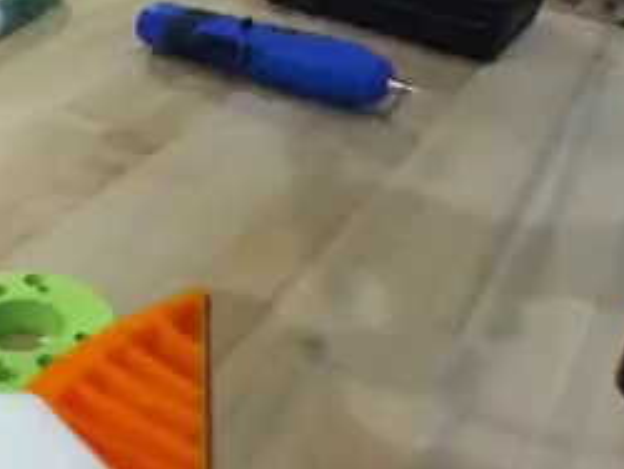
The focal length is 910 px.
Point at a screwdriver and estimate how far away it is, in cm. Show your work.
Position in the image: (320, 68)
Edges: (139, 22), (410, 90)
Size in the image = sqrt((410 - 139)^2 + (90 - 22)^2) = 279 px
True size: about 21.8 cm
Depth = focal length * true size / size in the image = 910 * 21.8 / 279 = 71.1 cm
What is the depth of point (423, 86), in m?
0.732
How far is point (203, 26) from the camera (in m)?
0.699
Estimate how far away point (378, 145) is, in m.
0.637
